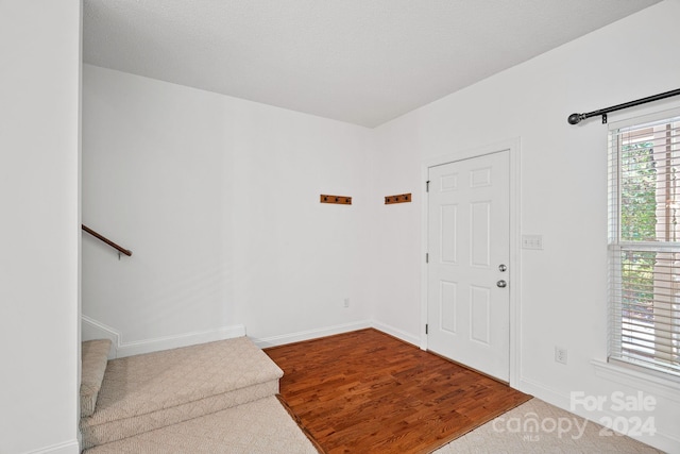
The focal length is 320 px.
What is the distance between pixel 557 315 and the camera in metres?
2.41

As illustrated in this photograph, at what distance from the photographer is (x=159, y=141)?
9.85 ft

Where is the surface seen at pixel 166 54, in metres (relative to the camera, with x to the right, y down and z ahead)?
(-1.39, -1.38, 2.56)

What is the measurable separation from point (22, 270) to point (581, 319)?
137 inches

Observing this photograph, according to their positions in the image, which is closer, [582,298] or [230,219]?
[582,298]

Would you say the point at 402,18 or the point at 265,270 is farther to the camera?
the point at 265,270

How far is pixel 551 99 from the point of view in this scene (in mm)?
2451

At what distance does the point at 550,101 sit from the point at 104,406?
3.75 m

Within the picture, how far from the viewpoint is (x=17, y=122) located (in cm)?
167

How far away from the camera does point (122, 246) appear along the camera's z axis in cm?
283

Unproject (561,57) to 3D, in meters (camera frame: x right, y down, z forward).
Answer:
(1.65, -1.26, 2.39)

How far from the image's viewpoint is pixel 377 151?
14.0 ft

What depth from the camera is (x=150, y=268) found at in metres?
2.95

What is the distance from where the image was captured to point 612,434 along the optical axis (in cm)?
205

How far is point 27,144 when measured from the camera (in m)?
1.70

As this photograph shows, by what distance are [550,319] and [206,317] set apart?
9.96 feet

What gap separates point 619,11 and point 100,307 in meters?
4.38

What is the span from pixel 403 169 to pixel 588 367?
2.52 metres

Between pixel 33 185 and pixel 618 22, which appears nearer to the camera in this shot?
pixel 33 185

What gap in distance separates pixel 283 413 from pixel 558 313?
2154 mm

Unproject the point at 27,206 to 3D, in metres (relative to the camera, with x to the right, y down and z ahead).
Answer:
(-1.66, -0.11, 1.70)

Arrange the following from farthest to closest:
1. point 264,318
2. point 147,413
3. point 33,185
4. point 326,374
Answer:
1. point 264,318
2. point 326,374
3. point 147,413
4. point 33,185

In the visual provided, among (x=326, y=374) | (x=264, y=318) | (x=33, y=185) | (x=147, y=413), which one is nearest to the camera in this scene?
(x=33, y=185)
